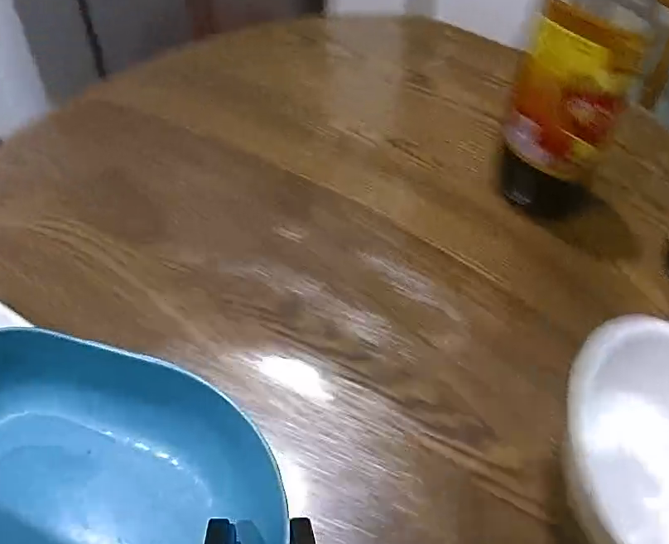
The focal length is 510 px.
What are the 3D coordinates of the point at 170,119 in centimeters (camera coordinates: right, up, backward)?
(-11.6, 12.0, -36.1)

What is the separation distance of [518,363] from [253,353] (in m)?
0.129

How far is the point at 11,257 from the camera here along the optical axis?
26.8 centimetres

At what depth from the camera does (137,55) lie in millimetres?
1201

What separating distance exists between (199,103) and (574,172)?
0.882 feet

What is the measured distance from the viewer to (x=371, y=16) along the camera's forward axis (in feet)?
1.688

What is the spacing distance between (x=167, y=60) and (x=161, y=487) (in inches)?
16.38

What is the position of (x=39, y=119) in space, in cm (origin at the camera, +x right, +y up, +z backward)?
(-24.0, 14.6, -37.4)

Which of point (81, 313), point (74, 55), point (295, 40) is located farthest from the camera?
point (74, 55)

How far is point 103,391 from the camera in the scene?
134 mm

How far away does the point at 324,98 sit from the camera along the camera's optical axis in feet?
1.257

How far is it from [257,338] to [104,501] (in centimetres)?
12.1

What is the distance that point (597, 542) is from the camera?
168 millimetres

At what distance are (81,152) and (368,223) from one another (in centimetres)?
21.2

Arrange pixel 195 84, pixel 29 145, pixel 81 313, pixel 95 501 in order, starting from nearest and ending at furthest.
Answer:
pixel 95 501, pixel 81 313, pixel 29 145, pixel 195 84

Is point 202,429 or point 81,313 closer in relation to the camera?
point 202,429

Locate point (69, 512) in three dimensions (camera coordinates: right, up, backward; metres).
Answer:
(-0.077, -0.068, -0.122)

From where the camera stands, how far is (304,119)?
1.188ft

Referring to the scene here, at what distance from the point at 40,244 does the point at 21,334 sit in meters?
0.169

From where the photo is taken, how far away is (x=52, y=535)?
118mm

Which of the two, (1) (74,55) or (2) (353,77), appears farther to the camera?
(1) (74,55)

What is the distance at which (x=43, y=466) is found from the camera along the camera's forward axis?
12.8cm

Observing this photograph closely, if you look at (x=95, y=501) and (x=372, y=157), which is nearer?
(x=95, y=501)
